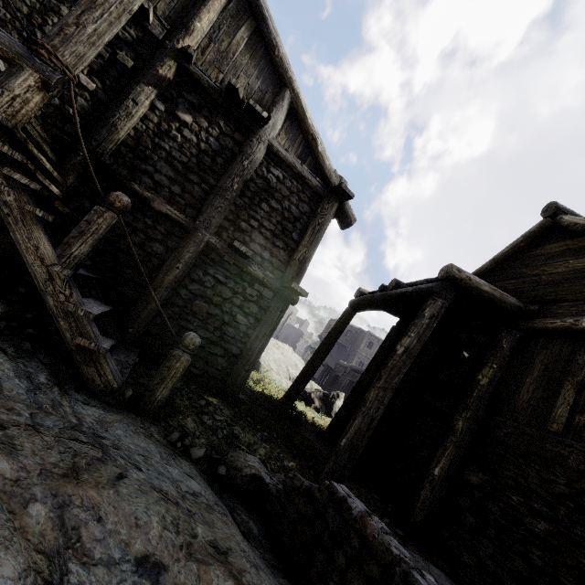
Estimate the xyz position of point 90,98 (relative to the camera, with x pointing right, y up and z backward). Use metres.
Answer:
(-3.85, 3.71, -5.59)

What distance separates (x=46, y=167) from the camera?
4477 millimetres

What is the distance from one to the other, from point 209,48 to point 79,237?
18.3 feet

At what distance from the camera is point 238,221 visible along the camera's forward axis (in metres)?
6.83

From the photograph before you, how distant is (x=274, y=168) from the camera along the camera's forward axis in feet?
23.9

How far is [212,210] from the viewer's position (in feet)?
21.1

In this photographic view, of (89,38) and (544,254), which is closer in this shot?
(89,38)

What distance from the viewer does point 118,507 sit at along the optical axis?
224 centimetres

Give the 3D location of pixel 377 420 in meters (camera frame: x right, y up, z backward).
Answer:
(1.66, -2.50, -5.75)

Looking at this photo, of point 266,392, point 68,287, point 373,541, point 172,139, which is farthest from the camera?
point 266,392

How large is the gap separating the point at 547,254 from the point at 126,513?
31.2ft

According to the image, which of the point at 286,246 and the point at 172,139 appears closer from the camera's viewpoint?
the point at 172,139

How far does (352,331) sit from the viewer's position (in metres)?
38.1

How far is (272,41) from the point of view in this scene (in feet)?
23.1

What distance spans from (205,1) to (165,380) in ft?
26.0

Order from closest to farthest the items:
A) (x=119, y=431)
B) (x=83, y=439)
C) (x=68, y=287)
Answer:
1. (x=83, y=439)
2. (x=119, y=431)
3. (x=68, y=287)

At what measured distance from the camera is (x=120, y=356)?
201 inches

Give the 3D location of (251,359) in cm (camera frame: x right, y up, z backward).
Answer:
(-97, -159, -694)

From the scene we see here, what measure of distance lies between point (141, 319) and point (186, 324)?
89 cm

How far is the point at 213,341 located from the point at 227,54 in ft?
21.6

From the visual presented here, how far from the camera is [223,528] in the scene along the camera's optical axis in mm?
2803

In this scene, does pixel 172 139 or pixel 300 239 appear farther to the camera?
pixel 300 239

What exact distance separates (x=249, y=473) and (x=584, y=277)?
303 inches
